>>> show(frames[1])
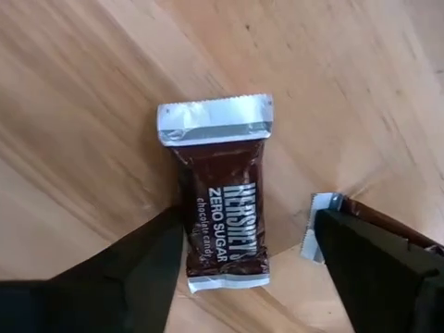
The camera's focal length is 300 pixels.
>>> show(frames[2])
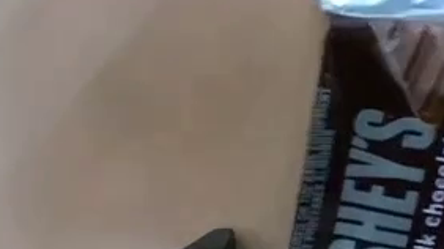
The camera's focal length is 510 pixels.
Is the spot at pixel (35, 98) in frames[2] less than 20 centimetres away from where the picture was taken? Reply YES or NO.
YES.
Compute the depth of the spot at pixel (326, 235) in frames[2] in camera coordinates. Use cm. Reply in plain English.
The depth at the spot at pixel (326, 235) in frames[2] is 9.1 centimetres.
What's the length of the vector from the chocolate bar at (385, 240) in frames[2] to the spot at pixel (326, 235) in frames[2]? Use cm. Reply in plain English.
The actual distance between the chocolate bar at (385, 240) in frames[2] and the spot at pixel (326, 235) in frames[2] is close to 1.1 centimetres.
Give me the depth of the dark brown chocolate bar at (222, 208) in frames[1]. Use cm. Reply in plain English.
The dark brown chocolate bar at (222, 208) in frames[1] is at a depth of 9.2 centimetres.
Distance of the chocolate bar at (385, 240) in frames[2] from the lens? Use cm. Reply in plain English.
The camera is separated from the chocolate bar at (385, 240) in frames[2] by 8.8 centimetres.
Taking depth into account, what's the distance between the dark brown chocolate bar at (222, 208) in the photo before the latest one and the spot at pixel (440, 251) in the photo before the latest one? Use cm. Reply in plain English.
The 3D distance between the dark brown chocolate bar at (222, 208) in the photo before the latest one and the spot at pixel (440, 251) in the photo before the latest one comes to 6.3 centimetres.
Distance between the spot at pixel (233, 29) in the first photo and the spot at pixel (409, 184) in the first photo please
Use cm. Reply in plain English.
Straight-line distance, the spot at pixel (233, 29) in the first photo to the spot at pixel (409, 184) in the first photo: 7.1 centimetres.
